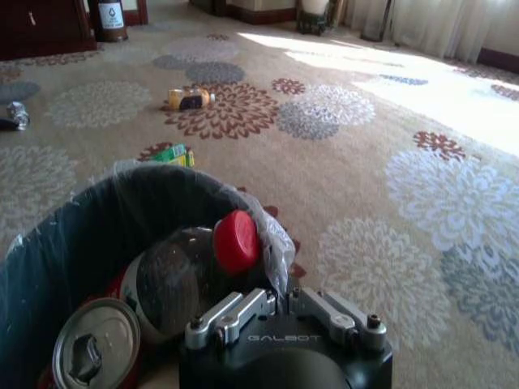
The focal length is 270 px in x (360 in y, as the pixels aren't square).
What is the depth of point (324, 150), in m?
1.075
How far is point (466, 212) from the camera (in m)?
0.869
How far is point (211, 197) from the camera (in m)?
0.214
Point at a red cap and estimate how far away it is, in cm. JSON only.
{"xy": [237, 239], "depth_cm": 16.5}
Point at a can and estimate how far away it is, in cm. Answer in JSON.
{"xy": [114, 346], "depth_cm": 17.9}
